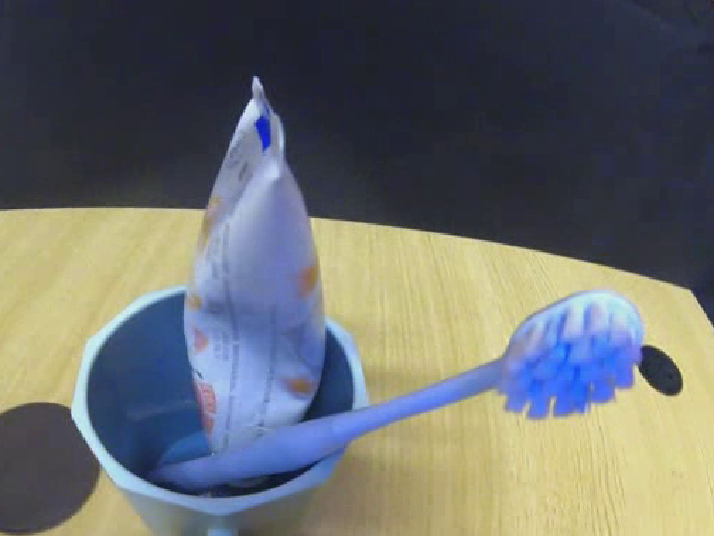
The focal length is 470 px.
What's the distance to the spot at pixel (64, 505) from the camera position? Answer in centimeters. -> 15.5 cm
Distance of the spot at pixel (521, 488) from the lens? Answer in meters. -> 0.205 m
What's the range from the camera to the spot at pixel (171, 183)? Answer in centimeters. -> 36.7 cm
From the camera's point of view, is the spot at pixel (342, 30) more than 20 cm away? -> yes
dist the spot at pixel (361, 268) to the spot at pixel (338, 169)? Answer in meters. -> 0.099 m
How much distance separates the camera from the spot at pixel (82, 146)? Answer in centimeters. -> 33.3 cm
